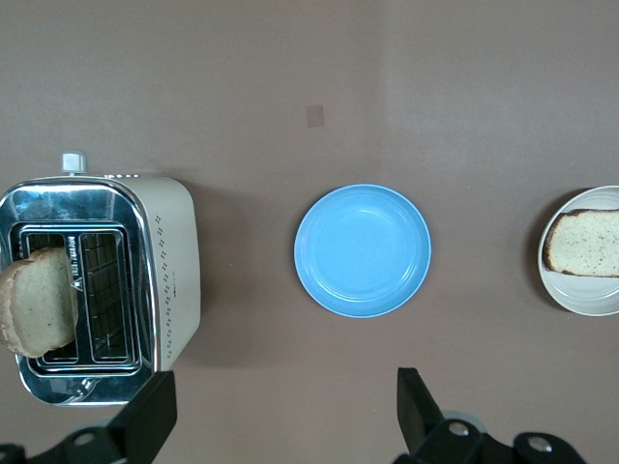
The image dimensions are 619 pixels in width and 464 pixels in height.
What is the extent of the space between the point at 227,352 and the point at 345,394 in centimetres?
20.2

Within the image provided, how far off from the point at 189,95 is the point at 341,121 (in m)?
0.22

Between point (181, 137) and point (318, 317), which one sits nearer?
point (181, 137)

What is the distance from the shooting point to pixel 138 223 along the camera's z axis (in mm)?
373

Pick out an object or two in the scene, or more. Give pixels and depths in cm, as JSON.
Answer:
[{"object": "toaster", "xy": [169, 272], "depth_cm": 42.7}]

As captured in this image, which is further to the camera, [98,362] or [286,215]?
[286,215]

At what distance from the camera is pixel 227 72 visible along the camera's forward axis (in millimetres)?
521

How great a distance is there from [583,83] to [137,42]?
63.1cm

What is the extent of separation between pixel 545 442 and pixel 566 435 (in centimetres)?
70.5

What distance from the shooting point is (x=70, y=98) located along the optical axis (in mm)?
522

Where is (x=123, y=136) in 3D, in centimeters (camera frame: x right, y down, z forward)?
(-27.1, -14.2, 53.2)

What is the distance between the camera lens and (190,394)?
0.60 meters

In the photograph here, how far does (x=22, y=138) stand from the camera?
0.53 metres

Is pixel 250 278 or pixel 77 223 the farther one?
pixel 250 278

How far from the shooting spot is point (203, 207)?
552 mm

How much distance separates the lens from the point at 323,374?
1.967 feet

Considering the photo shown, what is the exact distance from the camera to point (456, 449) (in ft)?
0.31

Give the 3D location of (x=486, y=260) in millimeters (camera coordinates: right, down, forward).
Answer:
(266, 37, 572)
